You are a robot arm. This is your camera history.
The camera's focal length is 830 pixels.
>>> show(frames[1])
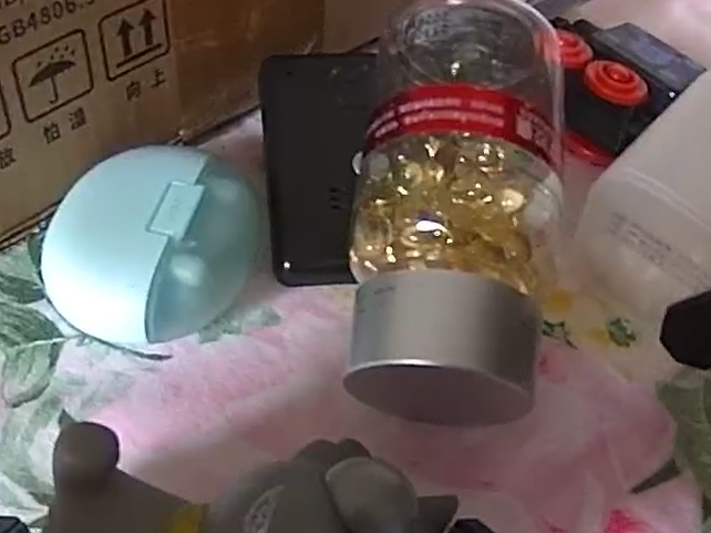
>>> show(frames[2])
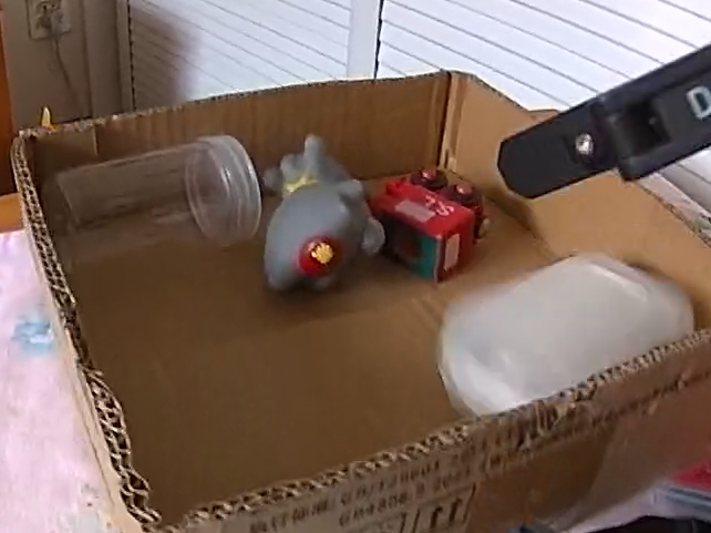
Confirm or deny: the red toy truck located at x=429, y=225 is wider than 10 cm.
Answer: no
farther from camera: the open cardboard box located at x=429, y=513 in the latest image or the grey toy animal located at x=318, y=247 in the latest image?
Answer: I'd go with the grey toy animal.
